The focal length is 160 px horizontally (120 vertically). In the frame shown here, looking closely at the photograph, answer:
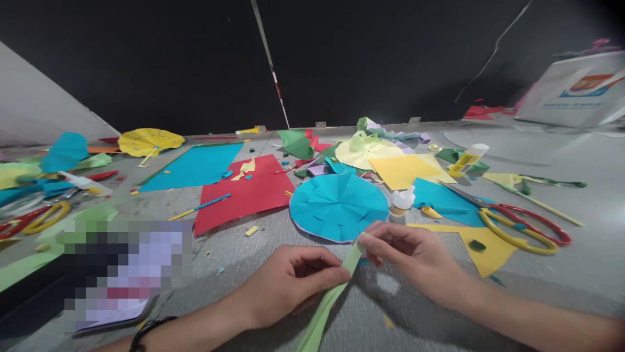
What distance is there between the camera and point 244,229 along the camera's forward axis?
298mm

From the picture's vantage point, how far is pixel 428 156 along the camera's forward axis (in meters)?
0.473

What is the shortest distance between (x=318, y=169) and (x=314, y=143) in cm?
16.3

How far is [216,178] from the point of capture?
0.444m

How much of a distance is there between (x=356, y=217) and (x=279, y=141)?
1.631 feet

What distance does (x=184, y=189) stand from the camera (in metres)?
0.416

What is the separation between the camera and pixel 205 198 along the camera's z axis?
37.5 cm

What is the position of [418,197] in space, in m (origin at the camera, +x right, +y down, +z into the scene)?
(0.212, 0.067, 0.339)

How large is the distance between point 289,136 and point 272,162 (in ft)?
0.509

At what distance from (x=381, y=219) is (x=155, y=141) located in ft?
3.008

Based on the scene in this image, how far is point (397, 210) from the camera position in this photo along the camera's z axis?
28.7 centimetres

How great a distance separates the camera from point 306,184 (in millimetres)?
361

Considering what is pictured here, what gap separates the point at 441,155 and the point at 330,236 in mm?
462

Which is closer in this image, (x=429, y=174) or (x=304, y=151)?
(x=429, y=174)

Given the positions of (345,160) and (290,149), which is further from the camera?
(290,149)

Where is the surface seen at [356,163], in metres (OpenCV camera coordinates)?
(0.104, -0.038, 0.447)

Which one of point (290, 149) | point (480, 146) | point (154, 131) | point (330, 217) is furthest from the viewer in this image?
point (154, 131)

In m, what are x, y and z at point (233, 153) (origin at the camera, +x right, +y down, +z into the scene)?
(-0.313, -0.099, 0.573)

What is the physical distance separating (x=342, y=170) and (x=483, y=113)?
0.933m

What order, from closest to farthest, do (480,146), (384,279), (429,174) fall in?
(384,279), (480,146), (429,174)

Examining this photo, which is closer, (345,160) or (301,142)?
(345,160)

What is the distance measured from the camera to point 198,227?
30.5 cm

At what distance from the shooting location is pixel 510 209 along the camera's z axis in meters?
0.299
